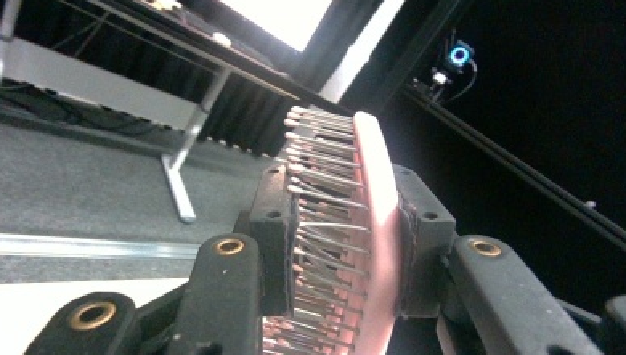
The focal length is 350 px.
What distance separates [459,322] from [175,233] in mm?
1512

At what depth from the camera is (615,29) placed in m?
0.98

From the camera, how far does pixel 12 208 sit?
1105 millimetres

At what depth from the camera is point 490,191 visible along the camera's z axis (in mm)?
1112

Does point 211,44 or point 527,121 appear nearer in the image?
point 211,44

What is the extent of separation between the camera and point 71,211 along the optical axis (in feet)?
4.02

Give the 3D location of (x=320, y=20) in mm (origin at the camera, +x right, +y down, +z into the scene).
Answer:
(31, -690, 1533)

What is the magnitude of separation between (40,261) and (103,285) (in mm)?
879

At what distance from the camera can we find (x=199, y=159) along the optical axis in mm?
2044

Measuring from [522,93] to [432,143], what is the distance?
0.31 metres

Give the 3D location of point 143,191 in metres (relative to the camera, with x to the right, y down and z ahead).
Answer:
(-0.756, 0.065, 1.529)

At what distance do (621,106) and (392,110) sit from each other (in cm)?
67.7

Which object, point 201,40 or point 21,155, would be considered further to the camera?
point 21,155

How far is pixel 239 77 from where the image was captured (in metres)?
2.09

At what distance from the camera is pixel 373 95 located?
135.0 centimetres

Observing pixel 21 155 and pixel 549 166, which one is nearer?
pixel 549 166

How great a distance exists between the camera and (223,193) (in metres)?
1.91
